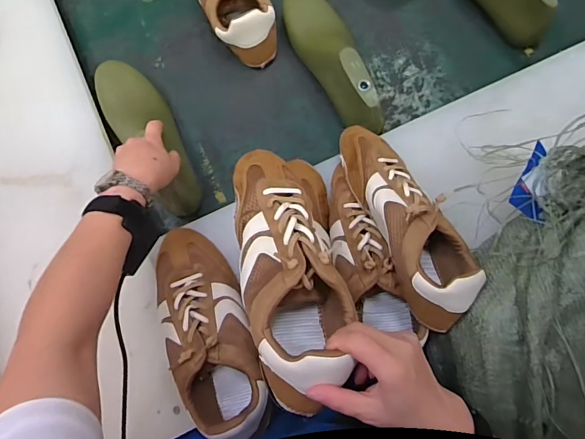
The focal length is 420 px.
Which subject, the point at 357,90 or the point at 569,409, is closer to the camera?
the point at 569,409

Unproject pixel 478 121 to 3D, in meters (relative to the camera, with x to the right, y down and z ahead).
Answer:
(0.266, -0.140, 0.599)

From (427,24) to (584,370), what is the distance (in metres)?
0.552

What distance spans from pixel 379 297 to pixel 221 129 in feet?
1.172

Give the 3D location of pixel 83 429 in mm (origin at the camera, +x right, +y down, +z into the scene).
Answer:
(-145, 146, 291)

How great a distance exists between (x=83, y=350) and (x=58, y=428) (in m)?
0.080

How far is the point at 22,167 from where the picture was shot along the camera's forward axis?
24.08 inches

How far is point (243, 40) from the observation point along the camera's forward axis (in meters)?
0.641

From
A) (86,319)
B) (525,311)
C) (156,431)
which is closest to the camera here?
(86,319)

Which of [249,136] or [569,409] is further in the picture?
[249,136]

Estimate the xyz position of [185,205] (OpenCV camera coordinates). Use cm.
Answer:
(-15.1, -1.9, 58.9)

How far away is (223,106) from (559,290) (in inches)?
20.72

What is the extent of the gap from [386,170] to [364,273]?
0.124m

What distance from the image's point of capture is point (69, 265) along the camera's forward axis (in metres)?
0.372

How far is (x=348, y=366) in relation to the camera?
13.50 inches

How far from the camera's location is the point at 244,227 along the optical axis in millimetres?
418

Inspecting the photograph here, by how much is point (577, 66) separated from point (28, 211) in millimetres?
806

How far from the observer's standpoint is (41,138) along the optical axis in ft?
2.027

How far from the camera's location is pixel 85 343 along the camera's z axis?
1.173 ft

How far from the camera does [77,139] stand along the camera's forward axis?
24.31 inches

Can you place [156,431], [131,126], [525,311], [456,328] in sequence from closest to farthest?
[525,311]
[456,328]
[156,431]
[131,126]

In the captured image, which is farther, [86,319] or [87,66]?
[87,66]

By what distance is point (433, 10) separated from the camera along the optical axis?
68.6 centimetres
